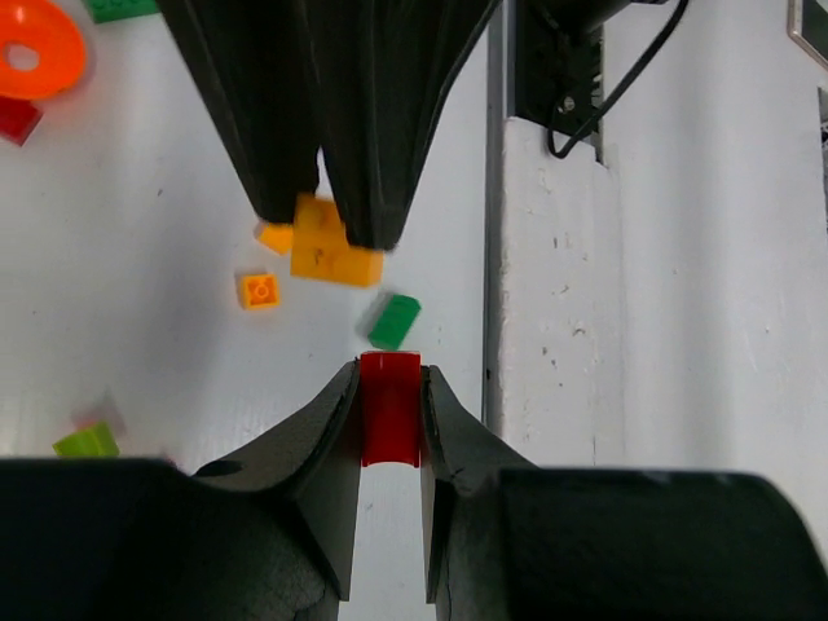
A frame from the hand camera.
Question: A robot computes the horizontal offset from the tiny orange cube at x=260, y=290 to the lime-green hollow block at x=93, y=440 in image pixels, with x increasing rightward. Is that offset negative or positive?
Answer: negative

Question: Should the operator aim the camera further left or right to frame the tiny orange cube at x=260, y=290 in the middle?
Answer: left

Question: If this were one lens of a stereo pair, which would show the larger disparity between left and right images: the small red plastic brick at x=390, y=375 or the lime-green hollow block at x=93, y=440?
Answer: the small red plastic brick

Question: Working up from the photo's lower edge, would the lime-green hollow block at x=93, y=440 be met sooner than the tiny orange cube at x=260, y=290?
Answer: yes

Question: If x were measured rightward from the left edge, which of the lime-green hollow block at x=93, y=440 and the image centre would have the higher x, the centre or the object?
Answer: the centre

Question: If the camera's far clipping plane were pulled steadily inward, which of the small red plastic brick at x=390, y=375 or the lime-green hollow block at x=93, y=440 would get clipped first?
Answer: the lime-green hollow block

